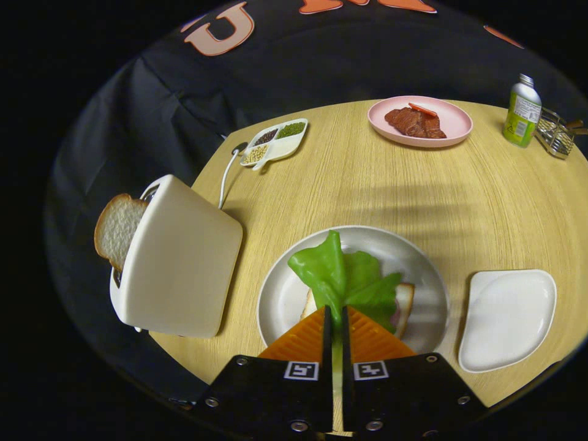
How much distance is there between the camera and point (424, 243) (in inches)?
7.51

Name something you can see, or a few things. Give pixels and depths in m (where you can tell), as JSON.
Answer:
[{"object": "wire rack", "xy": [557, 136]}, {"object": "green bottle", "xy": [522, 112]}, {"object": "round white plate", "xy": [423, 263], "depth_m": 0.157}, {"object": "round wooden table", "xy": [368, 190], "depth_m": 0.263}, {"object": "white tray", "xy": [508, 318]}, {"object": "leafy greens", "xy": [340, 277], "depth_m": 0.151}]

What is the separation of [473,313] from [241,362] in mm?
210

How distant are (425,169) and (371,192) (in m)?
0.092

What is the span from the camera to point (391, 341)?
8.1cm

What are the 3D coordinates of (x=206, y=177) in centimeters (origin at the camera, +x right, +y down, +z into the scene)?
(-26.3, -14.3, 54.0)

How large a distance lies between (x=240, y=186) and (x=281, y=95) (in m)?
0.440

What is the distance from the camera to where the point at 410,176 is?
9.54 inches

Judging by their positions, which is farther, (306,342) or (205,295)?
(205,295)

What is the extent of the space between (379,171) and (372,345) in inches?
10.48

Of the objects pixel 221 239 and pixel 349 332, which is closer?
pixel 349 332

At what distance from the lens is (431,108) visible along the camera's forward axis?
29.1 cm

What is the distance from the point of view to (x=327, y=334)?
99 mm

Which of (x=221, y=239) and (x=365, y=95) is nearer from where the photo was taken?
(x=221, y=239)

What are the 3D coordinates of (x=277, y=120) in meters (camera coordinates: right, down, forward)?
(-0.065, -0.343, 0.541)

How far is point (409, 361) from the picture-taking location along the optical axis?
54mm

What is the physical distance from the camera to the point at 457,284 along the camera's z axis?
149 millimetres

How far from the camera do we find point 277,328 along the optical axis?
19.9cm
